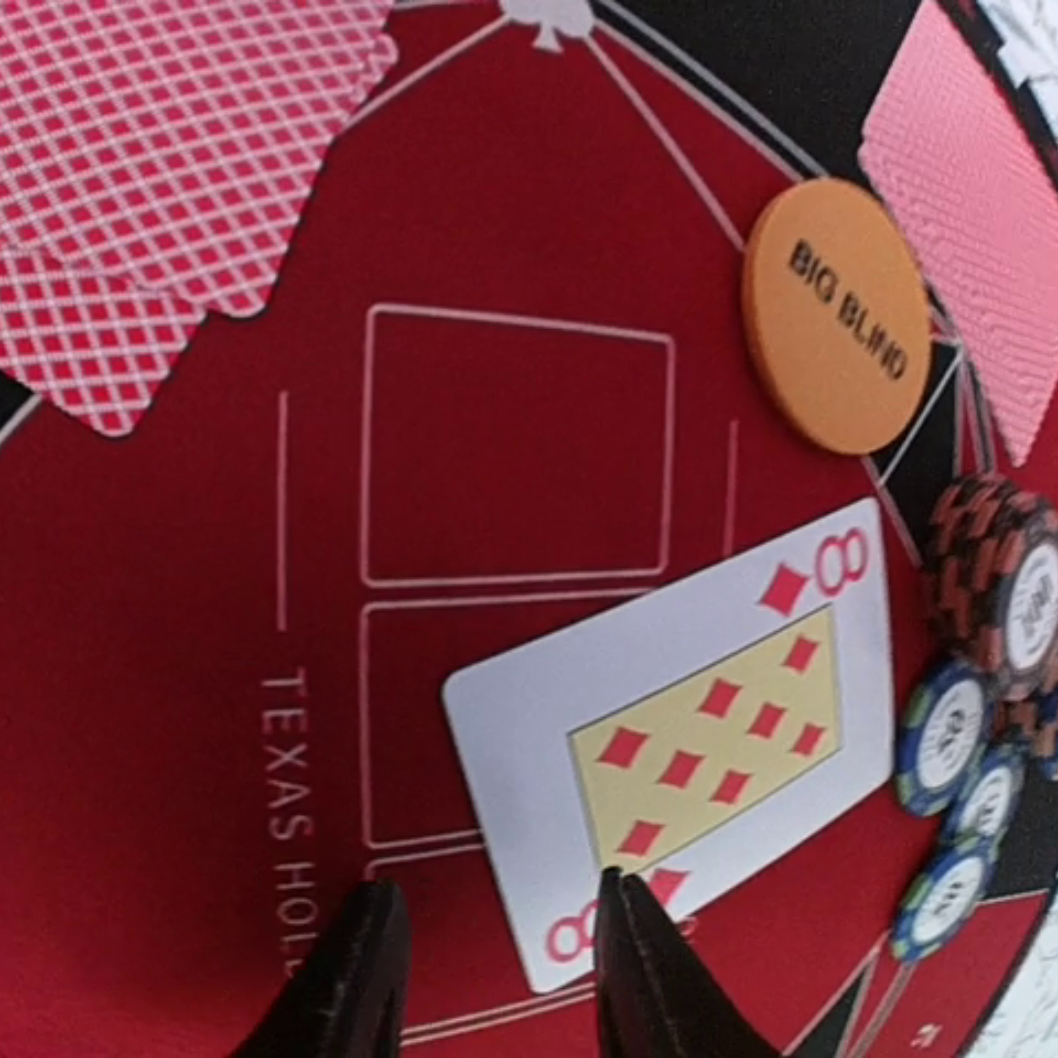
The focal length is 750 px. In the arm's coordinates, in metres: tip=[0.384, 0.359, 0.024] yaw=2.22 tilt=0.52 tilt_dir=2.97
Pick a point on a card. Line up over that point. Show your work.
Card: pixel (671, 739)
Where the gripper would land: (469, 875)
Gap right in the image ≈ 0.034 m
Gap up in the image ≈ 0.015 m
Image right, in the arm's axes = (cos(yaw), sin(yaw)) = (cos(2.22), sin(2.22)) = (-0.605, 0.797)
Image up, in the arm's axes = (-sin(yaw), cos(yaw)) = (-0.797, -0.605)
Move = gap right · image right + gap up · image up = 0.034 · (-0.605, 0.797) + 0.015 · (-0.797, -0.605) = (-0.033, 0.018) m
Goal = tip + move = (0.384, 0.359) + (-0.033, 0.018) = (0.351, 0.377) m
Distance to move = √((-0.033)² + 0.018²) = 0.038 m
Lined up before moving (within 0.02 m)? 0.038 ≥ 0.02, so no
